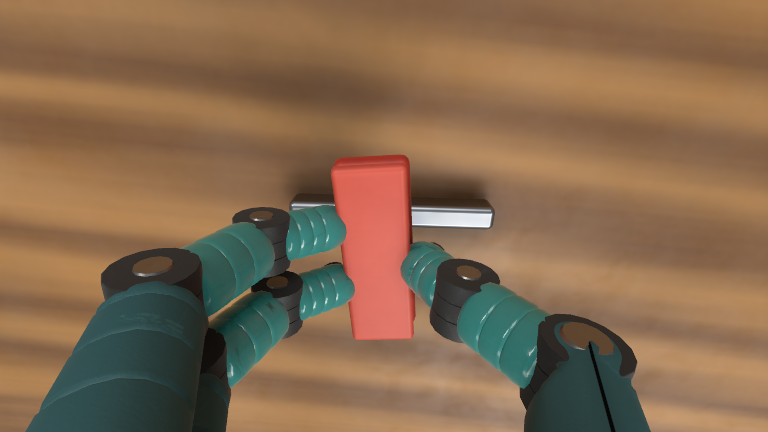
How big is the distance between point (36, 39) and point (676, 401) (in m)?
0.412

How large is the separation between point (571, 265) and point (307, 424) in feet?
0.673

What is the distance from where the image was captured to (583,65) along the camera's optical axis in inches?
6.15

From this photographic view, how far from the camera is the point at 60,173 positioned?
17.8cm

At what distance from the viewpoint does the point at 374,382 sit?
231 millimetres

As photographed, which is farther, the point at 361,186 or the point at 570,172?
the point at 570,172

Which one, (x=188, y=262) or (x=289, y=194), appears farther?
(x=289, y=194)

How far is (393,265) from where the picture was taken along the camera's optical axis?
4.75 inches

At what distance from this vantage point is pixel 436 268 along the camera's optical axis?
0.355 ft

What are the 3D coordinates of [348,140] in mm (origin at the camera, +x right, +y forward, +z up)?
(-17, 170, 37)

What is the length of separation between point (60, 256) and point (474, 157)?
0.769 ft

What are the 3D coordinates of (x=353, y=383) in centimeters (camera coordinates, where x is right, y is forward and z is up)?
(-2.0, 23.1, -11.1)

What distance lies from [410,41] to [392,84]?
0.019 m

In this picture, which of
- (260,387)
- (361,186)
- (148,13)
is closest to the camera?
(361,186)

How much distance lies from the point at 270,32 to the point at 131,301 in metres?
0.132

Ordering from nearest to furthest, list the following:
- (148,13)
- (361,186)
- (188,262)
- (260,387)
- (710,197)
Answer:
(188,262) → (361,186) → (148,13) → (710,197) → (260,387)

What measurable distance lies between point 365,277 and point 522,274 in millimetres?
114

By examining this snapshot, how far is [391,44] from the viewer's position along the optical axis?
0.154 metres

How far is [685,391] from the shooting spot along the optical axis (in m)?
0.230

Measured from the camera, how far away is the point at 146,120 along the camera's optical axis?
0.550ft

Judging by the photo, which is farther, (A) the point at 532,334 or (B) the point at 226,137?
(B) the point at 226,137

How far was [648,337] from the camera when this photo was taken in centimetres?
21.4

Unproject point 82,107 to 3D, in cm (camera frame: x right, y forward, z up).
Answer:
(-14.3, 16.6, 5.2)
